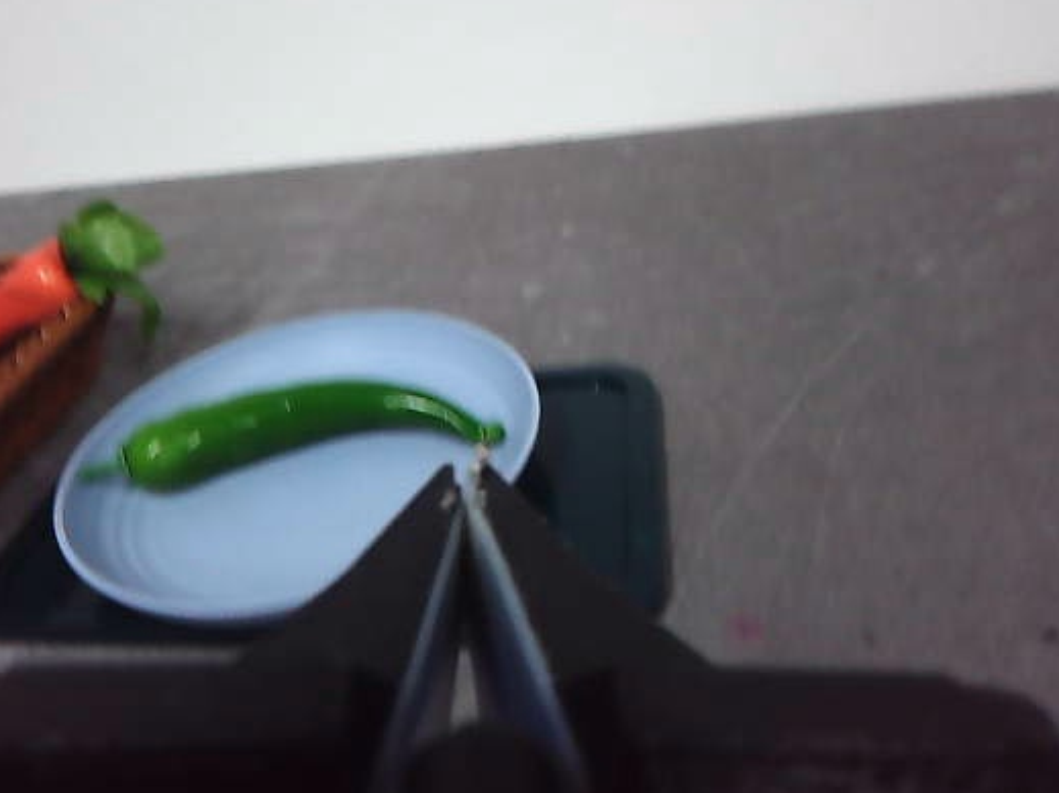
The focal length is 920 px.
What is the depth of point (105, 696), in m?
0.055
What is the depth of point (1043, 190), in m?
0.536
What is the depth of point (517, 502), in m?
0.116
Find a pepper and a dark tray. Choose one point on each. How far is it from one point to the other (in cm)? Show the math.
Pepper: pixel (174, 451), depth ≈ 38.8 cm
Dark tray: pixel (596, 471), depth ≈ 37.7 cm
Difference in the image plane ≈ 17.7 cm
Depth difference = 38.8 - 37.7 = 1.1 cm
Total distance = √(difference in the image plane² + depth difference²) = √(17.7² + 1.1²) = 17.7 cm
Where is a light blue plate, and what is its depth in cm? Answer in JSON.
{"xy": [241, 547], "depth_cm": 36.5}
